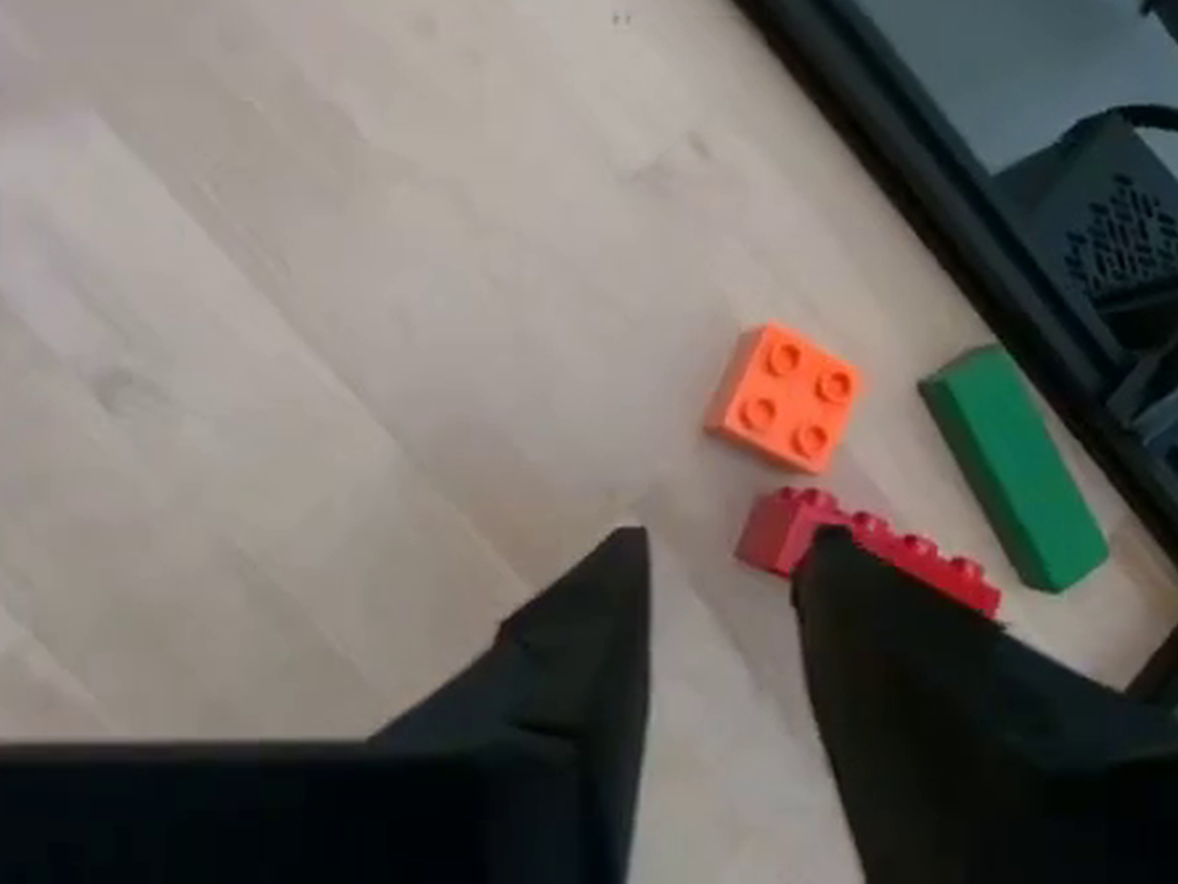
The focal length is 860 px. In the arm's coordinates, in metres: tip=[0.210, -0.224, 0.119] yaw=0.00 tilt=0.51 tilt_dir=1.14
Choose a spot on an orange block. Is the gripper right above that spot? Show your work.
Orange block: pixel (790, 385)
Where the gripper would land: (573, 528)
Gap right in the image: about 0.056 m
Gap up in the image: about 0.039 m
Image right, in the arm's axes = (cos(yaw), sin(yaw)) = (cos(0.00), sin(0.00)) = (1.000, 0.000)
Image up, in the arm's axes = (-sin(yaw), cos(yaw)) = (0.000, 1.000)
Move = gap right * image right + gap up * image up = 0.056 * (1.000, 0.000) + 0.039 * (0.000, 1.000) = (0.056, 0.039) m
New position = tip + move = (0.210, -0.224) + (0.056, 0.039) = (0.266, -0.185) m
Distance to move = sqrt(0.056^2 + 0.039^2) = 0.068 m
Lined up (within 0.02 m)? 0.068 >= 0.02, so no
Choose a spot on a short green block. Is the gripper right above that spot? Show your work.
Short green block: pixel (1020, 477)
Where the gripper would land: (573, 528)
Gap right in the image: about 0.131 m
Gap up in the image: about 0.015 m
Image right, in the arm's axes = (cos(yaw), sin(yaw)) = (cos(0.00), sin(0.00)) = (1.000, 0.000)
Image up, in the arm's axes = (-sin(yaw), cos(yaw)) = (0.000, 1.000)
Move = gap right * image right + gap up * image up = 0.131 * (1.000, 0.000) + 0.015 * (0.000, 1.000) = (0.131, 0.015) m
New position = tip + move = (0.210, -0.224) + (0.131, 0.015) = (0.341, -0.209) m
Distance to move = sqrt(0.131^2 + 0.015^2) = 0.132 m
Lined up (within 0.02 m)? 0.132 >= 0.02, so no
